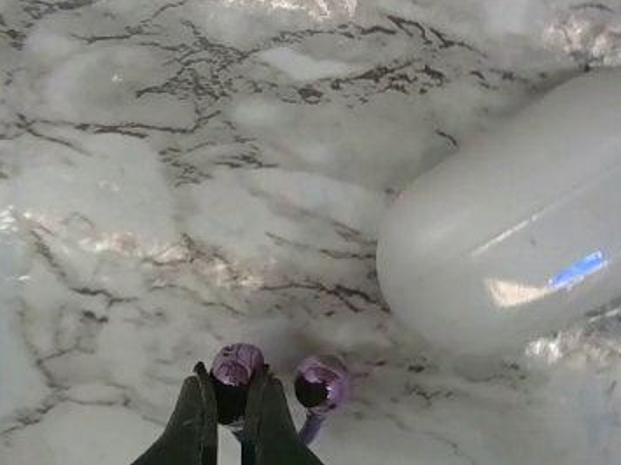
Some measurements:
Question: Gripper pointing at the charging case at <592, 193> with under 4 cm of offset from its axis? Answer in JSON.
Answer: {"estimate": false}

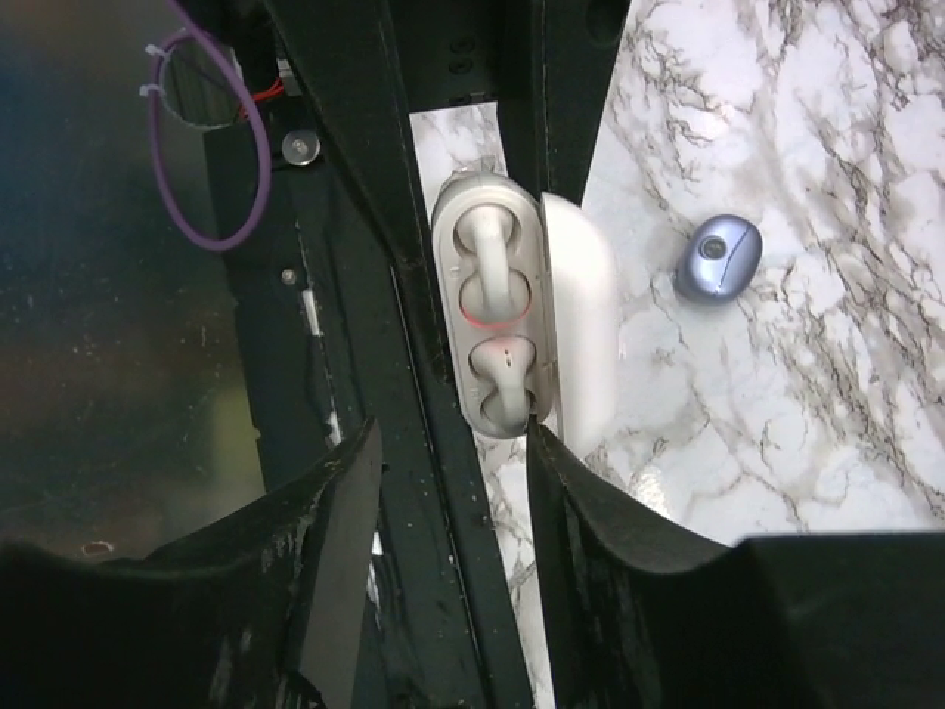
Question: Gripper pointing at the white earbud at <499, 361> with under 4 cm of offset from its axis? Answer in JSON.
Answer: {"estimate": true}

